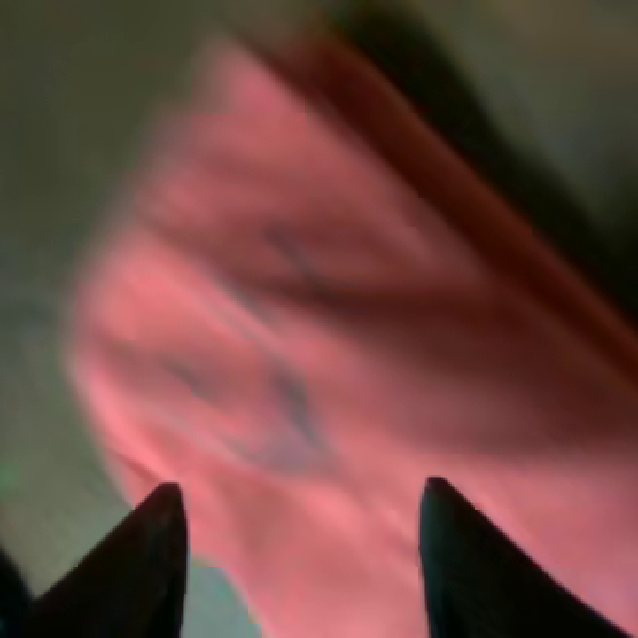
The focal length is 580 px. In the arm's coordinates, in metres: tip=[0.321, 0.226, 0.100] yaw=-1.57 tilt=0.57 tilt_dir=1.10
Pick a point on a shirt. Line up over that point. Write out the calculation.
Shirt: at (447, 408)
Going straight down, the gripper lands at: (470, 370)
Offset right in the image ≈ -0.007 m
Offset up in the image ≈ -0.014 m
Image right, in the arm's axes = (cos(yaw), sin(yaw)) = (cos(-1.57), sin(-1.57)) = (0.001, -1.000)
Image up, in the arm's axes = (-sin(yaw), cos(yaw)) = (1.000, 0.001)
Move = offset right · image right + offset up · image up = -0.007 · (0.001, -1.000) + (-0.014) · (1.000, 0.001) = (-0.014, 0.007) m
New position = tip + move = (0.321, 0.226) + (-0.014, 0.007) = (0.307, 0.233) m
Distance to move = √((-0.014)² + 0.007²) = 0.016 m
Lined up before the move (within 0.02 m)? 0.016 < 0.02, so yes
